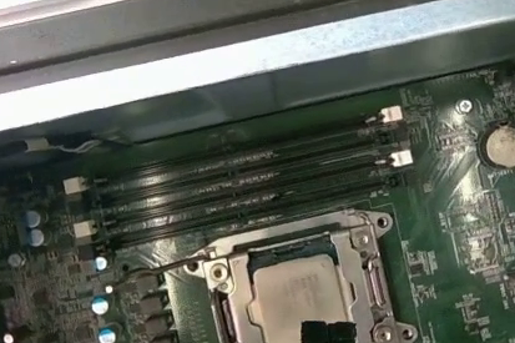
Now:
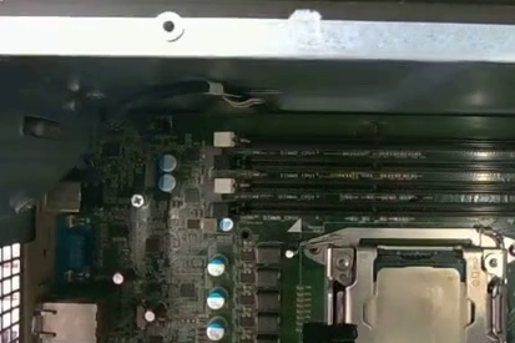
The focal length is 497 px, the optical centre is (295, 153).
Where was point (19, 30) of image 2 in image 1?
out of view
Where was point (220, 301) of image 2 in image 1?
[111, 336]
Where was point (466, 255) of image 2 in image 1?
[335, 238]
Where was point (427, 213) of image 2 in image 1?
[292, 207]
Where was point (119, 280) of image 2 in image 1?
[9, 340]
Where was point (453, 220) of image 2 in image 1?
[319, 207]
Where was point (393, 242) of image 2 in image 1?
[265, 242]
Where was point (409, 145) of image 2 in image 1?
[259, 147]
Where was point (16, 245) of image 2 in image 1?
out of view
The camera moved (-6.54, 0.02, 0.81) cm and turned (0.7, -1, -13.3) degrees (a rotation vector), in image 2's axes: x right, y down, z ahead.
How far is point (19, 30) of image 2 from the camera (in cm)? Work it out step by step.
Same point in image 1: out of view, so can't triangulate
Estimated depth ≈ 8.2 cm
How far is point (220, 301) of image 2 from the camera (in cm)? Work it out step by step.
Same point in image 1: (111, 336)
Lens distortion: small
Without the rotation = (111, 336) rotated by (-0.7, 1, 13.3) degrees = (82, 295)
Parallax in x = 82 - 220 = -138 px
Pixels from centre = 82 - 295 = -213 px
Depth = (focal length × move right - pixels from centre × move ahead) / parallax = (497 × (-6.54) - (-213) × 0.81) / (-138) = (-3250.38 - (-172.53)) / (-138) = -3077.85 / (-138) = 22.3 cm
